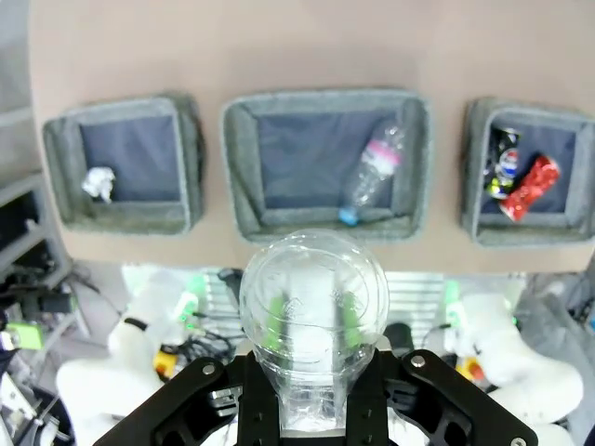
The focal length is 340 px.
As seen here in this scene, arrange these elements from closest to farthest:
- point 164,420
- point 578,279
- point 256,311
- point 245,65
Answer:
point 164,420 < point 256,311 < point 245,65 < point 578,279

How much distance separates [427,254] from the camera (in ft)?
1.916

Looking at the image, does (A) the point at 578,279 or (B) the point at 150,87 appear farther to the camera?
(A) the point at 578,279

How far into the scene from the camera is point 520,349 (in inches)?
21.73

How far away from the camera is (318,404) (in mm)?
85

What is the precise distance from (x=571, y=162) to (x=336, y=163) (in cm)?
44.8

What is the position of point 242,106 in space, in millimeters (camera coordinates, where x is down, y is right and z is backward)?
(-187, -81, -483)

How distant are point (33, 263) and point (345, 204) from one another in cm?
196.9

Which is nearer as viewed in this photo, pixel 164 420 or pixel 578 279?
pixel 164 420

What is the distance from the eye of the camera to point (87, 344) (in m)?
2.115

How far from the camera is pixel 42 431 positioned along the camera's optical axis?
206.9 centimetres

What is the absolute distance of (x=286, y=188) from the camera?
1.810 feet

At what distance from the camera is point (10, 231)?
1343mm

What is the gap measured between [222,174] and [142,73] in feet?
0.742

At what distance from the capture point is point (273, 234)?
0.531 m

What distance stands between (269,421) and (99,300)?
223.7 cm

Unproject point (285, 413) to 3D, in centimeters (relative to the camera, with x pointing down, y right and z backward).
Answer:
(5.2, -0.3, -8.7)

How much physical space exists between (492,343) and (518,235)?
25.8 cm

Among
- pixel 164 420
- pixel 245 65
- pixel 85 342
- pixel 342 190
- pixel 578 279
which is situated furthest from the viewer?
pixel 85 342

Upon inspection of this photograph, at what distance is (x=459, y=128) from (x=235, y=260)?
1.497 ft

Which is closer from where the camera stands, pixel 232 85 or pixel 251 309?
pixel 251 309

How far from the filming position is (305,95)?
40.3 centimetres

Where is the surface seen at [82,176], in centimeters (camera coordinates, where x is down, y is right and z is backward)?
(-10.9, -42.1, -57.2)
